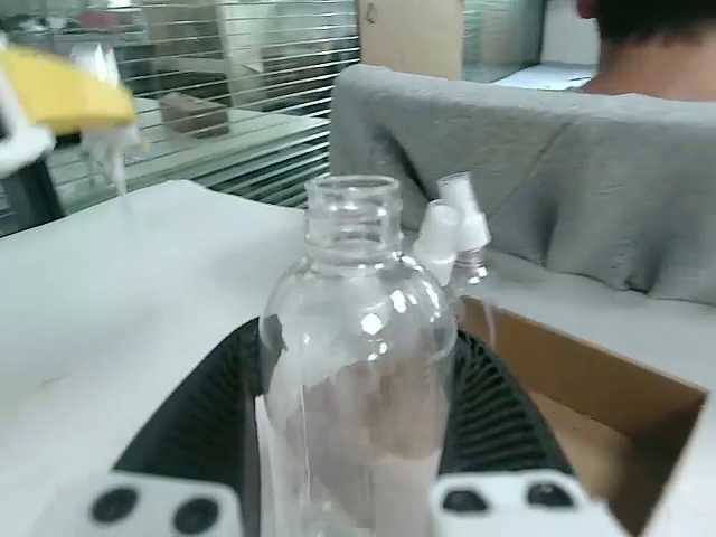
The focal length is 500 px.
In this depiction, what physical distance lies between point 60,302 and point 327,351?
480 mm

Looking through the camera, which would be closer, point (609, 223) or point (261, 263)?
point (609, 223)

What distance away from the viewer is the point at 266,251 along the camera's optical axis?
1.924ft

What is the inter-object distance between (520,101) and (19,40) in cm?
59.2

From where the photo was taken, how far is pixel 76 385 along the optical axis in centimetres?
37.5

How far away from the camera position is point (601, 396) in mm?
302

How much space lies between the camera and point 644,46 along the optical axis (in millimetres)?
389

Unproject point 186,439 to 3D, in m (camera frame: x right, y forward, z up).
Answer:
(-0.032, 0.088, -0.030)

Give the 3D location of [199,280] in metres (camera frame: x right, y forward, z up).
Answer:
(-0.175, 0.525, -0.012)

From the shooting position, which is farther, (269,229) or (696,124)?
(269,229)

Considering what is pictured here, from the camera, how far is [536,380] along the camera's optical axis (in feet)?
1.074

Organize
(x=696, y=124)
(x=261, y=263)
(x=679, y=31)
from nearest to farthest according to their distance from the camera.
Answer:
(x=696, y=124), (x=679, y=31), (x=261, y=263)

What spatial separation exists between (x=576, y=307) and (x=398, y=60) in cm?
80.5

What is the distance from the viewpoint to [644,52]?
0.391 meters

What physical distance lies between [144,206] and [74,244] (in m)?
0.143

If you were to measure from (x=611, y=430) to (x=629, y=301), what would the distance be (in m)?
0.177

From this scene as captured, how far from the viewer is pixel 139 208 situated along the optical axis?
73.6cm

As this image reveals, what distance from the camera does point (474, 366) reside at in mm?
112

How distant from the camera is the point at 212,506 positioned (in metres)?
0.071

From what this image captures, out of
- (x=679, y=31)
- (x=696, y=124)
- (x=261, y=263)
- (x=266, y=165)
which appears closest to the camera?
(x=696, y=124)

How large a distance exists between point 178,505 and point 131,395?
0.332 meters

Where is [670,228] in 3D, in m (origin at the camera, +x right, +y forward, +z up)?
(0.192, 0.323, 0.025)

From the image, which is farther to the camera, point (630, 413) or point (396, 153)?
point (396, 153)
